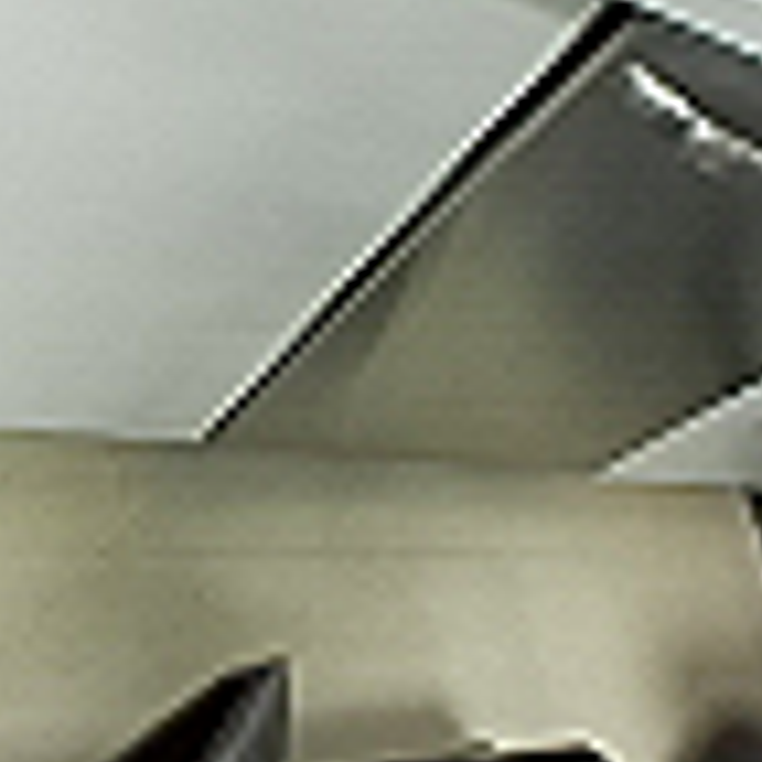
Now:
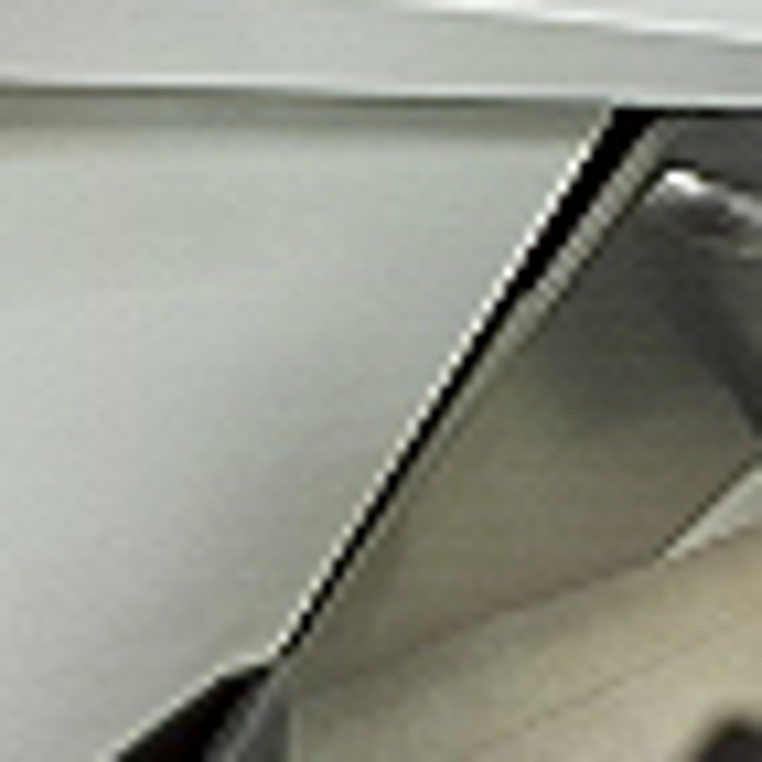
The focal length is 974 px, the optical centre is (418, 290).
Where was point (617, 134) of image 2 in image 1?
[606, 20]
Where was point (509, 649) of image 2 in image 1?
[440, 494]
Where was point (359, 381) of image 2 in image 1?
[369, 152]
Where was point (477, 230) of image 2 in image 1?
[484, 59]
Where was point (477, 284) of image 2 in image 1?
[475, 107]
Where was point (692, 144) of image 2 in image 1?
[656, 46]
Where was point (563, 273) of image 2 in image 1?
[541, 121]
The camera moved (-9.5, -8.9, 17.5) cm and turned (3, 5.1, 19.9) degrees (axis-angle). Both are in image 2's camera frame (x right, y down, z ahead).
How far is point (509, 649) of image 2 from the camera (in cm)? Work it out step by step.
Same point in image 1: (440, 494)
Lens distortion: small
Corrected for the turn = (440, 494) rotated by (-3, -5.1, -19.9) degrees = (432, 542)
Shift in y = 542 - 649 = -107 px
Pixels from centre = 542 - 290 = 252 px
Depth = (focal length * move down - pixels from centre * move ahead) / shift = (974 * (-8.9) - 252 * 17.5) / (-107) = (-8668.6 - 4410) / (-107) = -13078.6 / (-107) = 122.2 cm
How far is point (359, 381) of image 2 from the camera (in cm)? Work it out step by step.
Same point in image 1: (369, 152)
Lens distortion: small
Corrected for the turn = (369, 152) rotated by (-3, -5.1, -19.9) degrees = (248, 241)
Shift in y = 241 - 381 = -140 px
Pixels from centre = 241 - 290 = -49 px
Depth = (focal length * move down - pixels from centre * move ahead) / shift = (974 * (-8.9) - (-49) * 17.5) / (-140) = (-8668.6 - (-857.5)) / (-140) = -7811.1 / (-140) = 55.8 cm
